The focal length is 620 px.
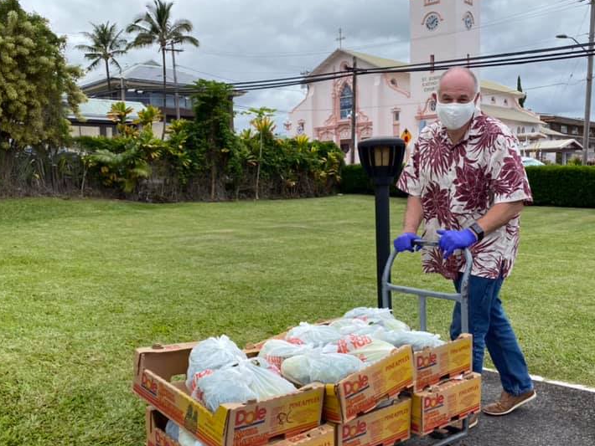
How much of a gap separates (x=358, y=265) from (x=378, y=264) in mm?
4626

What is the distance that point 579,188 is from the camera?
67.9 feet

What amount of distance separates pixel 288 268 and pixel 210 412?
689 cm

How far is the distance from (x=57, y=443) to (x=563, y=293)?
5929mm

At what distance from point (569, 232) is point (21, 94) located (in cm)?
1436

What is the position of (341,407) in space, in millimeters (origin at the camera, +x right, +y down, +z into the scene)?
(167, 702, 2305)

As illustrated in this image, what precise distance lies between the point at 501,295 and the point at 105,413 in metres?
4.86

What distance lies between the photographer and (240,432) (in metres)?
2.08

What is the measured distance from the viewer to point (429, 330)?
5658 millimetres

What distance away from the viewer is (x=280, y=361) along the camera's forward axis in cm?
263

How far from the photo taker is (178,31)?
44.8 metres

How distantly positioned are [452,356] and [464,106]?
1221mm

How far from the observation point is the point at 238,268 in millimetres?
8965

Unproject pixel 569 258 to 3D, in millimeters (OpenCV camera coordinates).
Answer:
(4483, 593, 10034)

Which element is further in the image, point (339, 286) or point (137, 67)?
point (137, 67)

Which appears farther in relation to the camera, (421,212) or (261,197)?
(261,197)

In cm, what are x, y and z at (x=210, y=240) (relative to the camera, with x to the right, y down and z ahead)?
(-172, 35, 1228)

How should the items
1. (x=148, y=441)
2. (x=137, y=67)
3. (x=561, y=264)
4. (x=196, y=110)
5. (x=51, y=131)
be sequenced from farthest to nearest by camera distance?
1. (x=137, y=67)
2. (x=196, y=110)
3. (x=51, y=131)
4. (x=561, y=264)
5. (x=148, y=441)

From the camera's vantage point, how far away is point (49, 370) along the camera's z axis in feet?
14.3

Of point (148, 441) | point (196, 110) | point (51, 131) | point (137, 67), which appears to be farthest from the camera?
point (137, 67)

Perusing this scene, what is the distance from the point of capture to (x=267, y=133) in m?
23.8

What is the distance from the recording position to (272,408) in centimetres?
218
